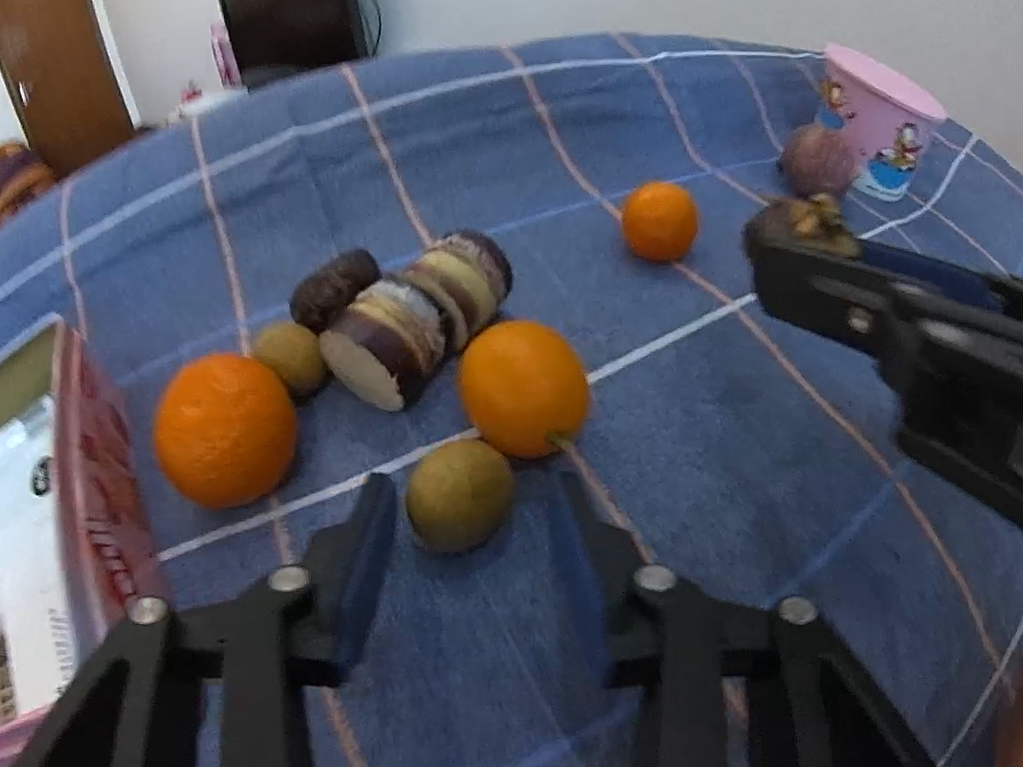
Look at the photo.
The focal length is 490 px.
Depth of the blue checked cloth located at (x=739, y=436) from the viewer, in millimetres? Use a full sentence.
Seen from the camera, the blue checked cloth located at (x=739, y=436) lies at a depth of 137 mm.
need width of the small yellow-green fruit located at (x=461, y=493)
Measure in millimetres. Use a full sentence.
The true width of the small yellow-green fruit located at (x=461, y=493) is 28 mm.
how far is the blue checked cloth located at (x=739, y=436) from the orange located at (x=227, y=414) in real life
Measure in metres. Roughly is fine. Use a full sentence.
In the real scene, the orange located at (x=227, y=414) and the blue checked cloth located at (x=739, y=436) are separated by 0.15 m, point to point.
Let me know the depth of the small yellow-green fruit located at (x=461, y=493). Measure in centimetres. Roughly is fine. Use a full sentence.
From where the picture was taken, the small yellow-green fruit located at (x=461, y=493) is about 11 cm away.
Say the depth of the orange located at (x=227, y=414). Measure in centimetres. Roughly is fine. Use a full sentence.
From the lens, the orange located at (x=227, y=414) is about 12 cm away.
